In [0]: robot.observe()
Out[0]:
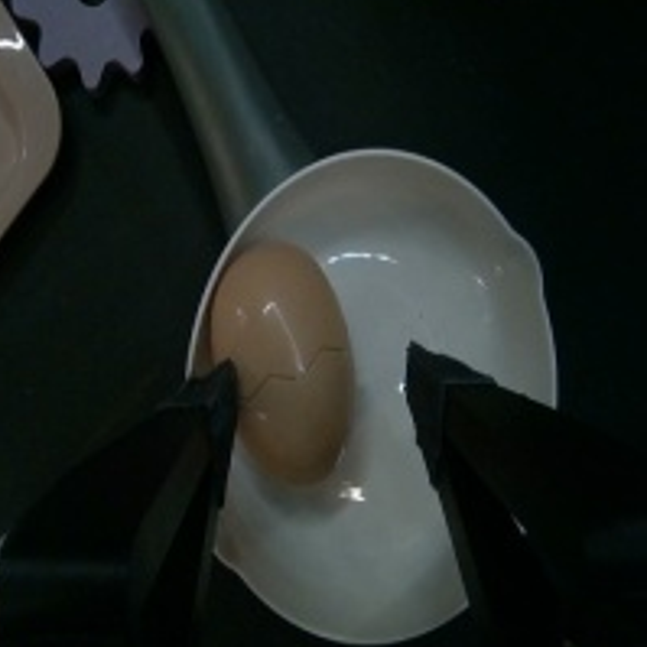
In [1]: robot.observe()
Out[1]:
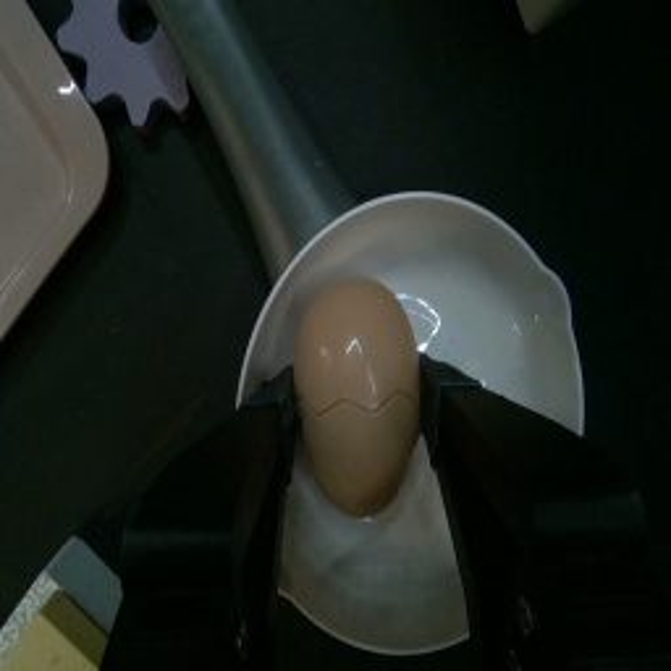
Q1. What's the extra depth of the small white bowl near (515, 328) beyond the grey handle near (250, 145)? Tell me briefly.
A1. Looks like 20 millimeters.

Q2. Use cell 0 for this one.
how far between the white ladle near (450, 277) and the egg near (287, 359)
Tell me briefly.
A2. ~67 millimeters

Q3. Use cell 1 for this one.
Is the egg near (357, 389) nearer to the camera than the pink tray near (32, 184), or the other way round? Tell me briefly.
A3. The egg is closest.

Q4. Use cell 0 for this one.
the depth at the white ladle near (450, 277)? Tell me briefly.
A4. I'd estimate 178 millimeters.

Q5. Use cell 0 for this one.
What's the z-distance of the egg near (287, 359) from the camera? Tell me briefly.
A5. It's 143 millimeters away.

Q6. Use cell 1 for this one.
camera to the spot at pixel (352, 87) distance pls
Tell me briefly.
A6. 155 millimeters.

